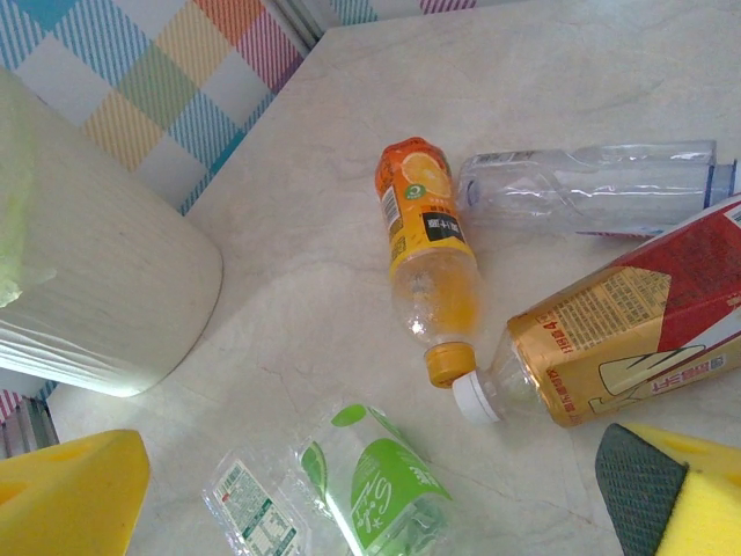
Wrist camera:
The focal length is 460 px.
Q1. When the wrist drifts right in the image from above the red-and-brown-labelled bottle at (x=625, y=335), is it going away from or toward the orange-labelled bottle at (x=427, y=255)? Format: JSON
A1. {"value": "away from"}

Q2. If the photo is cropped starting at the upper edge, would the crushed green-labelled bottle at (x=388, y=487) be removed before the red-and-brown-labelled bottle at (x=625, y=335)? Format: JSON
A2. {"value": "no"}

Q3. Suppose a pointer is wrongly resting on the orange-labelled bottle at (x=427, y=255) instead of the red-and-brown-labelled bottle at (x=625, y=335). To fix it, should it slide left or right in the picture? Format: JSON
A3. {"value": "right"}

